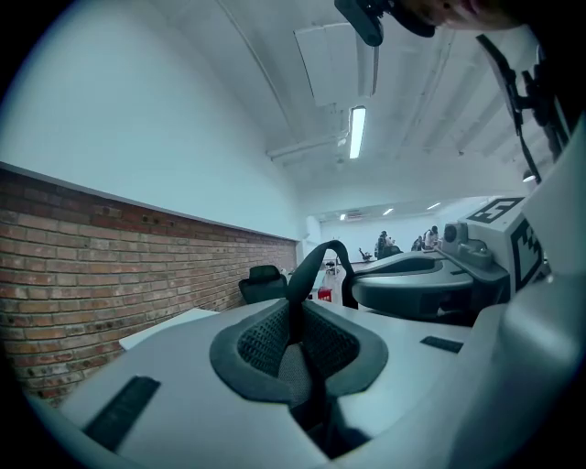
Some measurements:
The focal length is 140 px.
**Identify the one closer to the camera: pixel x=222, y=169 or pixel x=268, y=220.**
pixel x=222, y=169

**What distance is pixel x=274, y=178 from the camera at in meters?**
2.33 m

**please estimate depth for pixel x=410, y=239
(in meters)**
4.74 m

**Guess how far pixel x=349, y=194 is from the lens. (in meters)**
3.35 m

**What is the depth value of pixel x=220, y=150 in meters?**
1.12 m

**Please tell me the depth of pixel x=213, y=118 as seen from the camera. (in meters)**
0.99 m

